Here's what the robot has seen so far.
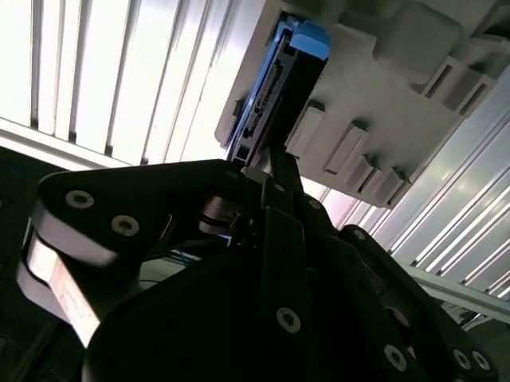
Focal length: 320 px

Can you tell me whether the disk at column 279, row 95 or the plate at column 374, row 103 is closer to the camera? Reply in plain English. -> the disk
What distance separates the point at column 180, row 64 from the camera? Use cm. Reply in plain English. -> 29.3 centimetres.
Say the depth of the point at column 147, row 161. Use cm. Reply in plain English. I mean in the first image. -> It's roughly 35.0 centimetres from the lens.
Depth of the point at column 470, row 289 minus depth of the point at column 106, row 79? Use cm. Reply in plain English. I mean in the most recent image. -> Around 12.0 centimetres deeper.
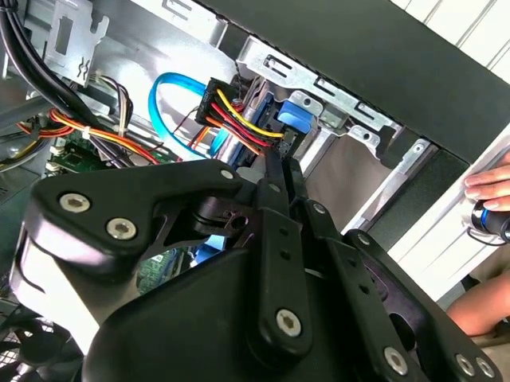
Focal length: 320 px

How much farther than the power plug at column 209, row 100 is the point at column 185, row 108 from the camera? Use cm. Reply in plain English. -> Depth difference is 15.6 centimetres.
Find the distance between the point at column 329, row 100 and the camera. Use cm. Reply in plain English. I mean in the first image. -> 29.4 centimetres from the camera.
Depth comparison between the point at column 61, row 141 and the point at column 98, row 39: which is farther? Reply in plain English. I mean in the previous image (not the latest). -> The point at column 61, row 141 lies farther out.
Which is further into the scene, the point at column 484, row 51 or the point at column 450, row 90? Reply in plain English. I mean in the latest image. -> It's the point at column 484, row 51.
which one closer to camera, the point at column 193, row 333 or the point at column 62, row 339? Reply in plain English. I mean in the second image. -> The point at column 193, row 333 is closest.
